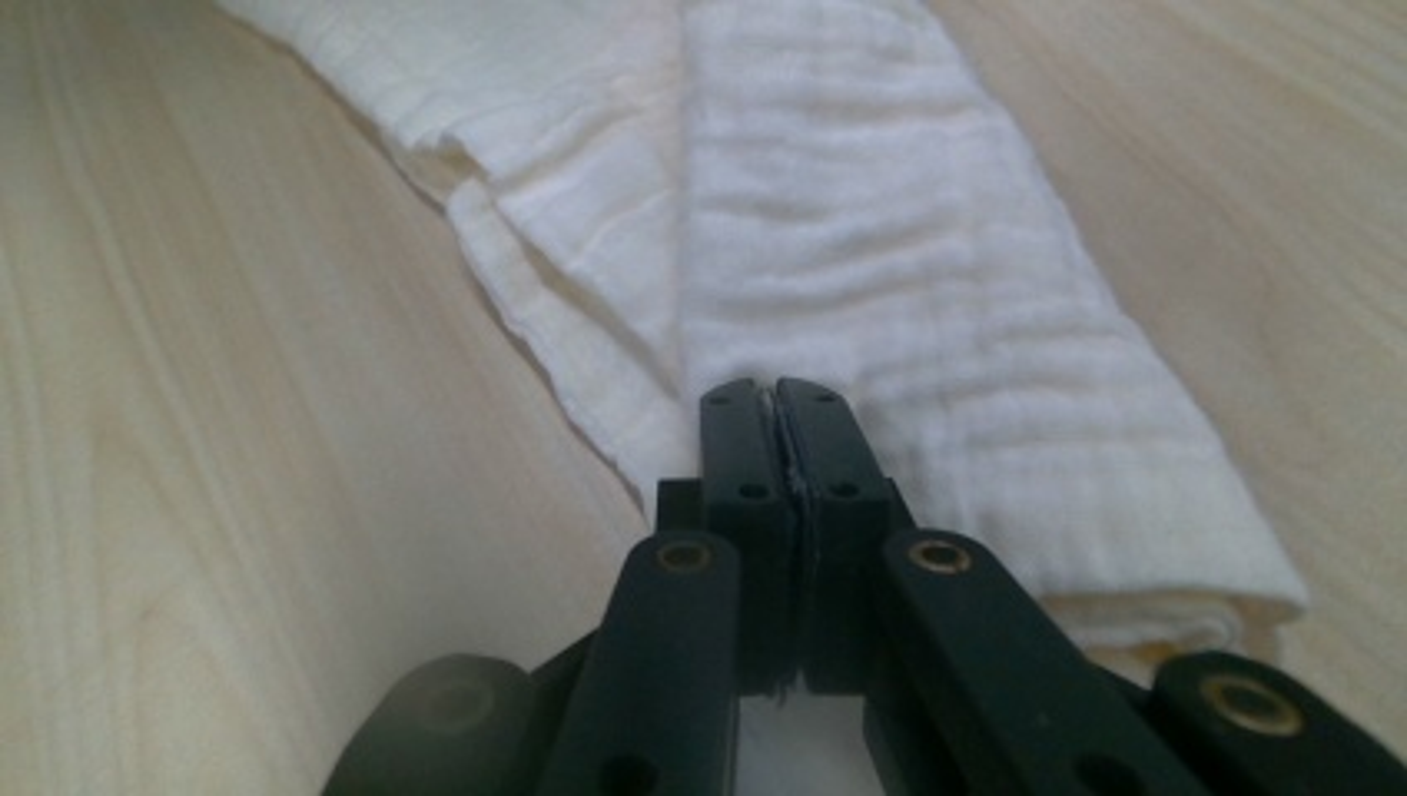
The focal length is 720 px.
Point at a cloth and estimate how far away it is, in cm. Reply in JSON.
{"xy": [735, 177], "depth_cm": 11.8}
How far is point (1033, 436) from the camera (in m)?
0.09
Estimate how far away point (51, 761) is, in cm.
11.2
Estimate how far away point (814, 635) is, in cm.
7.5
